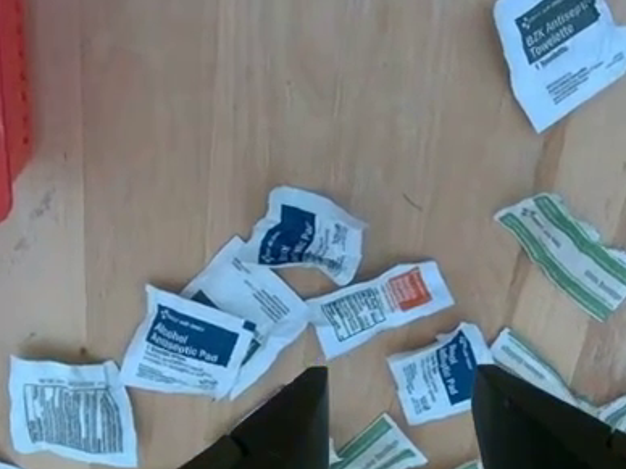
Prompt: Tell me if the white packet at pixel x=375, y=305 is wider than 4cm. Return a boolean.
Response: false

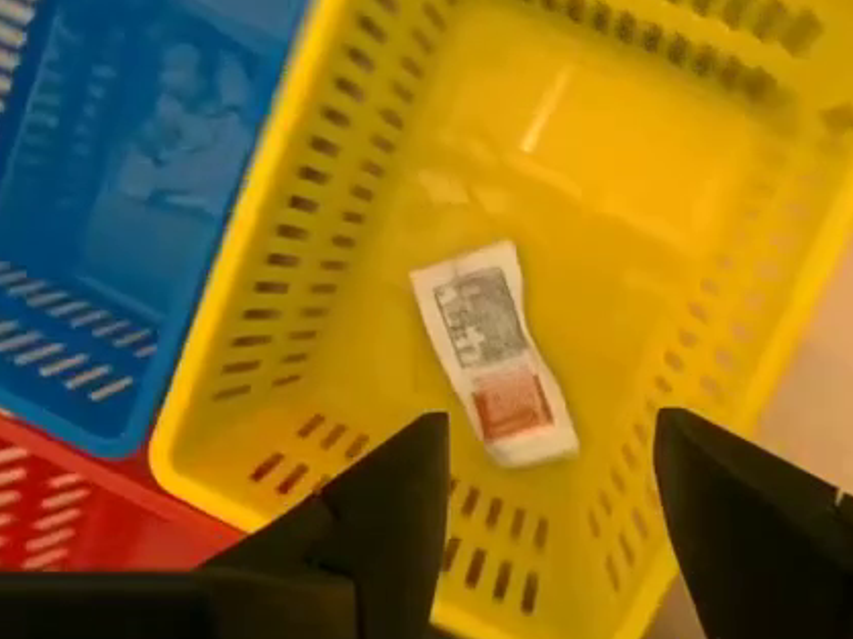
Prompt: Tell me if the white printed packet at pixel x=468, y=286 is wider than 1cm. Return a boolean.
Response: true

